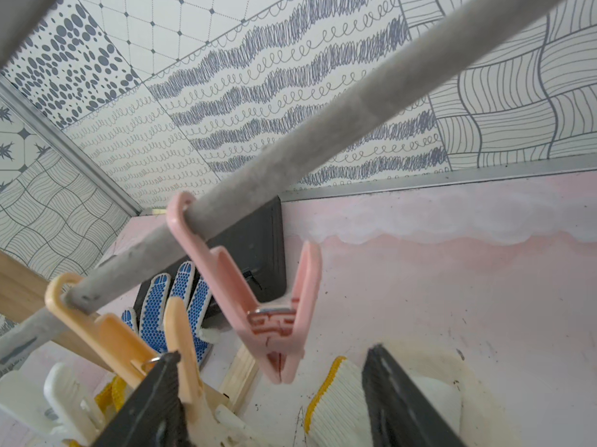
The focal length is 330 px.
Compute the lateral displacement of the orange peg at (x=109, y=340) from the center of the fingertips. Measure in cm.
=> left by 6.1 centimeters
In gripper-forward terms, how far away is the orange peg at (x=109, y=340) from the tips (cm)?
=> 2.2 centimeters
